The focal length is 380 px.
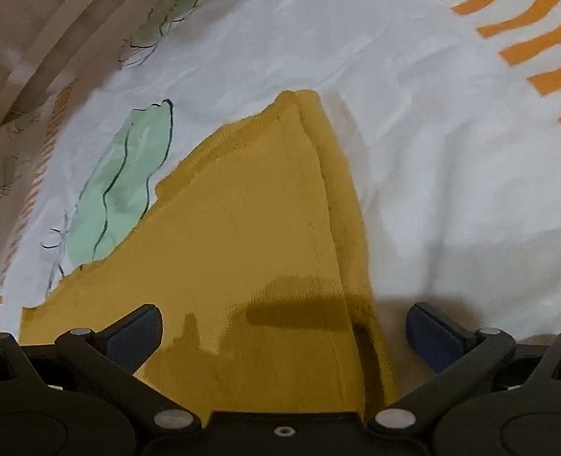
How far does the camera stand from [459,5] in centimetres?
18.3

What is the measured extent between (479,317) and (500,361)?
1.73 inches

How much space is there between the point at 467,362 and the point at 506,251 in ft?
0.20

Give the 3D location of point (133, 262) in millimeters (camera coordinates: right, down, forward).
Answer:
(-104, 25, 253)

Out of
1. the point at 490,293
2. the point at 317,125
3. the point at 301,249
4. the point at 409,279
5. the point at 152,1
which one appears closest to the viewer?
the point at 490,293

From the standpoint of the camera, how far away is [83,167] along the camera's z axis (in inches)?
20.37

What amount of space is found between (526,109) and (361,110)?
0.294 ft

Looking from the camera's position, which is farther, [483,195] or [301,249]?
[301,249]

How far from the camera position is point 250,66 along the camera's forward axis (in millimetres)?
302

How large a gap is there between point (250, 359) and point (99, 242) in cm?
25.1

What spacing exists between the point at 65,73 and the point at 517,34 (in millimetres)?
1145

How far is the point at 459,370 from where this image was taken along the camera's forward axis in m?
0.07

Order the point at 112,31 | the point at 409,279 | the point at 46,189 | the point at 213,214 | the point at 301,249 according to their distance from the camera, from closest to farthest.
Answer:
the point at 409,279 → the point at 301,249 → the point at 213,214 → the point at 46,189 → the point at 112,31

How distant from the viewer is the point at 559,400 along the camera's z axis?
50 mm

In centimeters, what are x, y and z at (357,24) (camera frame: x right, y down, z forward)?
(5.5, -14.5, 23.8)

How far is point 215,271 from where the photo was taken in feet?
0.63

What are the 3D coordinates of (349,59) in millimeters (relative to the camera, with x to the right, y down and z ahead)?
(44, -108, 223)

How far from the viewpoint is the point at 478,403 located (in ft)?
0.18

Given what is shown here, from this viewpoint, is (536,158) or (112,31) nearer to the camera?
(536,158)

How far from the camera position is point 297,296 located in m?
0.15

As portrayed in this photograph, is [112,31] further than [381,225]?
Yes

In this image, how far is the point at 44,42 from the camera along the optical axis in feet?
2.77

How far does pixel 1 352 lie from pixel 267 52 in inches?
11.76
